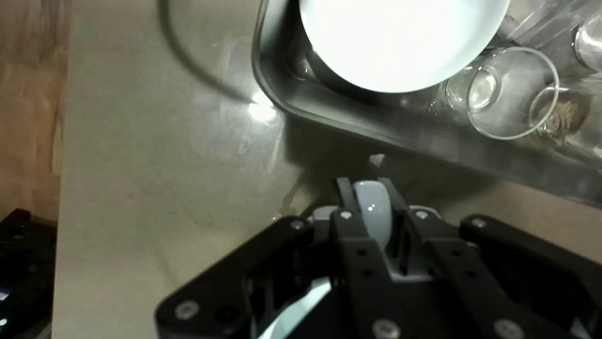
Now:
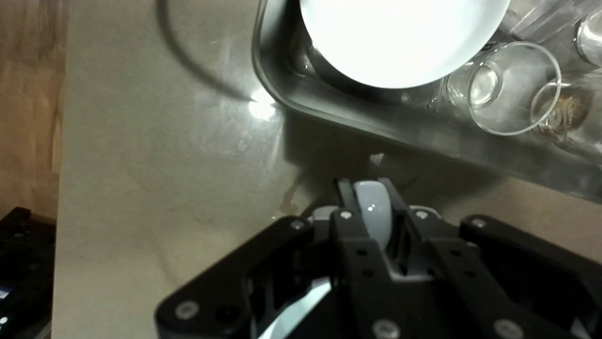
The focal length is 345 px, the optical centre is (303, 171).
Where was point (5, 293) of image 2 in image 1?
[5, 294]
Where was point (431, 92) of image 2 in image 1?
[430, 96]
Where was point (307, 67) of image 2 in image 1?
[307, 70]
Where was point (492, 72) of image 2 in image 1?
[490, 77]
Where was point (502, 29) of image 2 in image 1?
[501, 34]
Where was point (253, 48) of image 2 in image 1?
[253, 54]
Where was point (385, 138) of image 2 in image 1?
[384, 143]
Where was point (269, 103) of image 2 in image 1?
[269, 105]
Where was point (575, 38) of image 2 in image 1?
[573, 43]
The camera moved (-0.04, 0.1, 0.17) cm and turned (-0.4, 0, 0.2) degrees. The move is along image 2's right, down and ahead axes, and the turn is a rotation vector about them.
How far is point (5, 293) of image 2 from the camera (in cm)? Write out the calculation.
In image 1: (5, 294)
Lens distortion: small
Without the rotation = (5, 294) rotated by (0.4, 0, -0.2) degrees = (6, 292)
Parallax in x = 6 - 5 = 1 px, too small to triangulate
Depth ≈ 113.3 cm
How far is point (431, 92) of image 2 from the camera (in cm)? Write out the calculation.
In image 1: (430, 96)
Lens distortion: small
Without the rotation = (430, 96) rotated by (0.4, 0, -0.2) degrees = (430, 93)
Parallax in x = 430 - 431 = -1 px, too small to triangulate
Depth ≈ 35.2 cm
